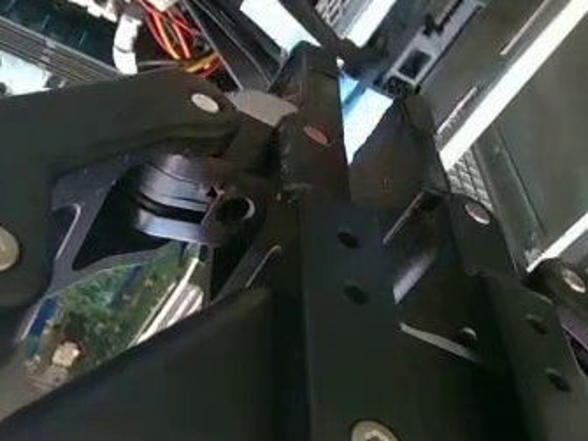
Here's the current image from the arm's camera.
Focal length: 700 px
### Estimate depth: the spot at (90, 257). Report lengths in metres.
About 0.099 metres

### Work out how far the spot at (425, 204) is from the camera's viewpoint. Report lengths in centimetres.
About 12.5 centimetres

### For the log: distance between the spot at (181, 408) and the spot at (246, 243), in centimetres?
About 4.4 centimetres

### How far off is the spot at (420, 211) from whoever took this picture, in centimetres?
About 12.4 centimetres

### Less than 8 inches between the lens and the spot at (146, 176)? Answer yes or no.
Yes

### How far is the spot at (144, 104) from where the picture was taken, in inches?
About 4.0 inches

